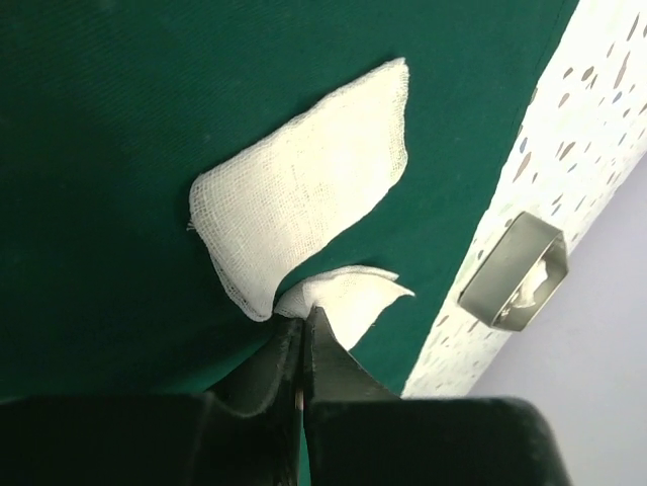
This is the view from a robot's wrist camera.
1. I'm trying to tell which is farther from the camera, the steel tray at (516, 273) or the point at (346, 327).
steel tray at (516, 273)
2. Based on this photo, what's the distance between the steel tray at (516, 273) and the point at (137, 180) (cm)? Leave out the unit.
27.0
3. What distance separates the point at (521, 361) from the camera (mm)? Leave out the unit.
648
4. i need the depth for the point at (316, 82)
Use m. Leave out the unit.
0.093
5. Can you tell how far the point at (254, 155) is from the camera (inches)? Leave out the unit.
3.5
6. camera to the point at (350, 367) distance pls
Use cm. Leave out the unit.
8.8
